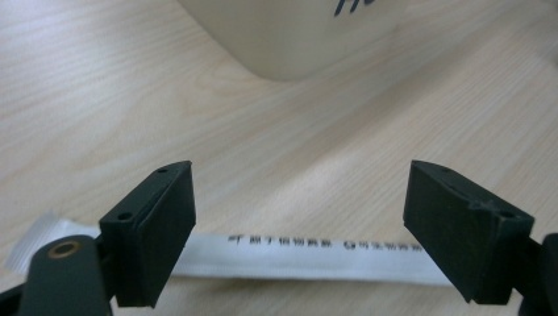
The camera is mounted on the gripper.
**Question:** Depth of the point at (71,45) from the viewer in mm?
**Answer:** 178 millimeters.

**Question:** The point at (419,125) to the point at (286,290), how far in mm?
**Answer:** 124 millimeters.

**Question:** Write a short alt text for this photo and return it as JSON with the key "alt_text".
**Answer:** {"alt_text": "A long white packet with dark printing lies on a light wood-grain surface between two black gripper fingers, with part of a beige container behind it."}

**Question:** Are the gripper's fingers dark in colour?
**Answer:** Yes, the gripper's fingers are black.

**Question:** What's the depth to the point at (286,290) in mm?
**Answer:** 117 millimeters.

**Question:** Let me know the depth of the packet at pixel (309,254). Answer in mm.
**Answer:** 125 millimeters.

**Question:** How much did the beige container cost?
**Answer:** I can't tell what the beige container cost from this photo.

